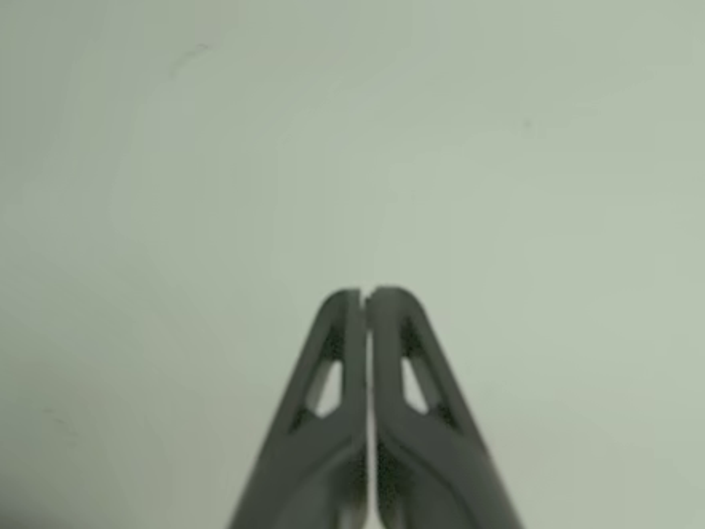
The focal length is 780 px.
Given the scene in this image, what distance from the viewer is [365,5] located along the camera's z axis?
52.5cm

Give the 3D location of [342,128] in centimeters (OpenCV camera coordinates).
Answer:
(-0.7, -10.0, 57.2)

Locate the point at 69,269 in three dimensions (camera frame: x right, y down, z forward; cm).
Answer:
(-23.5, 0.3, 64.6)

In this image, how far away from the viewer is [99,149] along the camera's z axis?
0.588 m

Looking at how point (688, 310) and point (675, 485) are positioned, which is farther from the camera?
point (675, 485)

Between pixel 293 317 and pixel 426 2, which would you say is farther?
pixel 293 317

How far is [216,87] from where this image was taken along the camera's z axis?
55.9cm

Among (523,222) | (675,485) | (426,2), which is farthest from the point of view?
(675,485)

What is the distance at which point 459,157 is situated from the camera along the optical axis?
582mm

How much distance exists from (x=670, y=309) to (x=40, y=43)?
20.88 inches

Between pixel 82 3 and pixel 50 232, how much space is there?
0.191m

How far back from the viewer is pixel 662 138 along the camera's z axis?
569 mm

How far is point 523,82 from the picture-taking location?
21.64 inches

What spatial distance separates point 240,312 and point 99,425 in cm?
19.6

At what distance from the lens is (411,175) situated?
0.590 metres

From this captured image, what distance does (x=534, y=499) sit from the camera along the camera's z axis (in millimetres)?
764

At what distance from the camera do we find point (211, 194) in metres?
0.604

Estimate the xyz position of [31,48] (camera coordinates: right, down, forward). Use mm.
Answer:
(-228, -154, 548)

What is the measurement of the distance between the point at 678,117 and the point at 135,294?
449mm

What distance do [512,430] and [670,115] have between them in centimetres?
31.6

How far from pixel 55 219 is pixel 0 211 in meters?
0.043

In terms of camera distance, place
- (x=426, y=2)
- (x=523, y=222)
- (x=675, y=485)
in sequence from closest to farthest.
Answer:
(x=426, y=2), (x=523, y=222), (x=675, y=485)

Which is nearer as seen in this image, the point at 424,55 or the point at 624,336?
the point at 424,55
